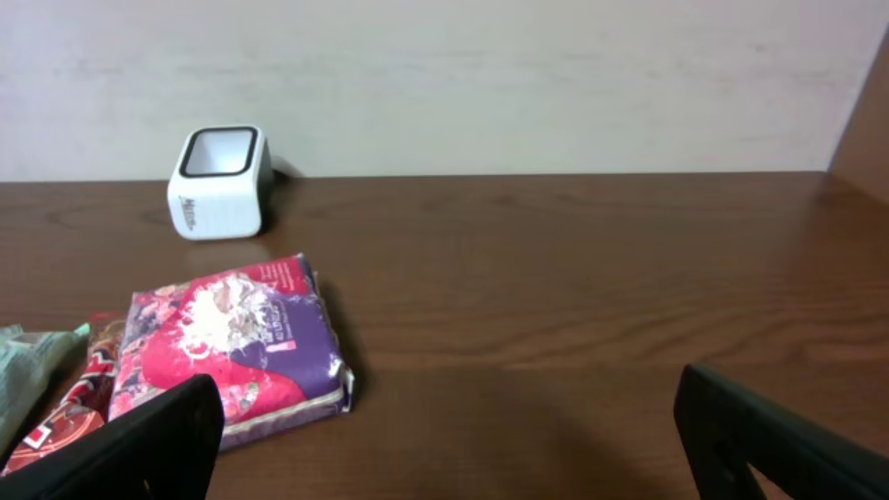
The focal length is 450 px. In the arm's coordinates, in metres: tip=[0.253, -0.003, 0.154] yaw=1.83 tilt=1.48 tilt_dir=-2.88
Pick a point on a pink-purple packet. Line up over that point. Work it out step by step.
Pink-purple packet: pixel (228, 346)
Where the gripper would land: below the image
Gap right in the image: about -0.122 m
Gap up in the image: about 0.125 m
Image right, in the arm's axes = (cos(yaw), sin(yaw)) = (cos(1.83), sin(1.83)) = (-0.256, 0.967)
Image up, in the arm's axes = (-sin(yaw), cos(yaw)) = (-0.967, -0.256)
Move = gap right * image right + gap up * image up = -0.122 * (-0.256, 0.967) + 0.125 * (-0.967, -0.256) = (-0.090, -0.150) m
New position = tip + move = (0.253, -0.003) + (-0.090, -0.150) = (0.163, -0.153) m
Distance to move = sqrt((-0.090)^2 + (-0.150)^2) = 0.175 m
Lined up before moving (within 0.02 m)? 0.175 >= 0.02, so no
